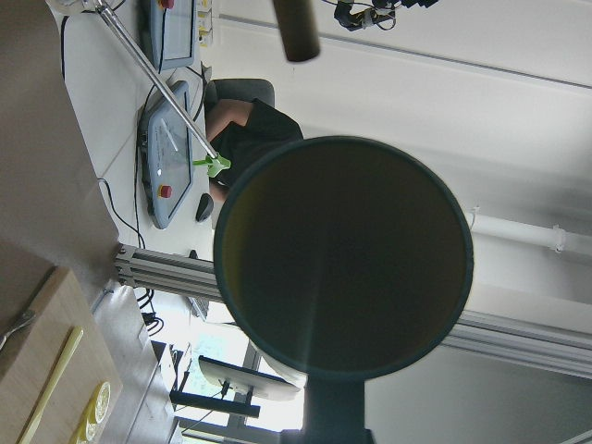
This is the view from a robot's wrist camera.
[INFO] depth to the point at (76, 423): 56.4cm.
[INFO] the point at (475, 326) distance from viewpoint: 59.6cm.
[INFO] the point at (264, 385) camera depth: 133.2cm.
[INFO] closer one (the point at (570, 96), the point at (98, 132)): The point at (98, 132).
